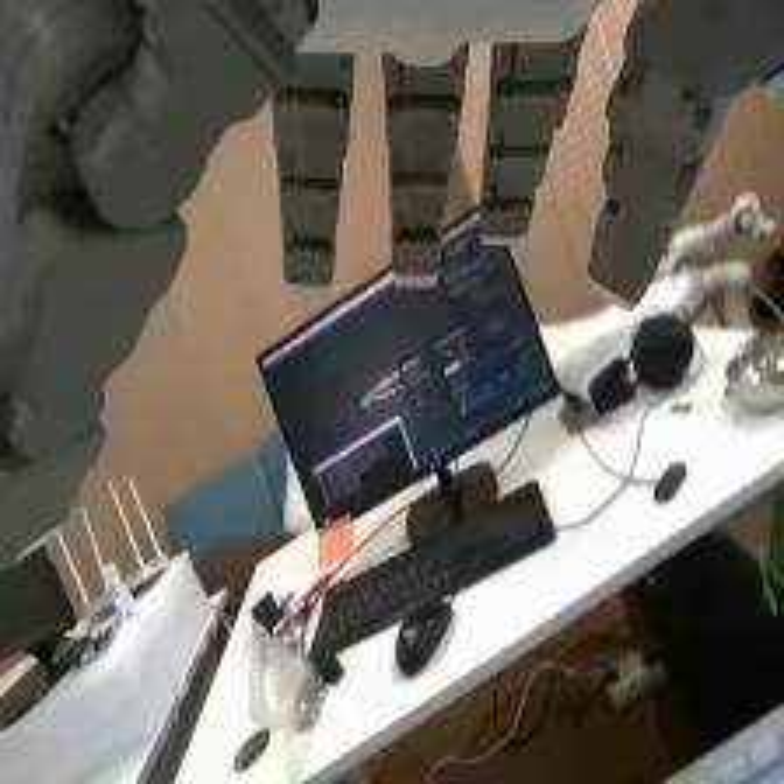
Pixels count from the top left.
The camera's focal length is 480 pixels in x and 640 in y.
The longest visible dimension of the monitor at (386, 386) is 21.1 inches.
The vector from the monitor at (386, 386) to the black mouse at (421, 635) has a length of 16.4 inches.
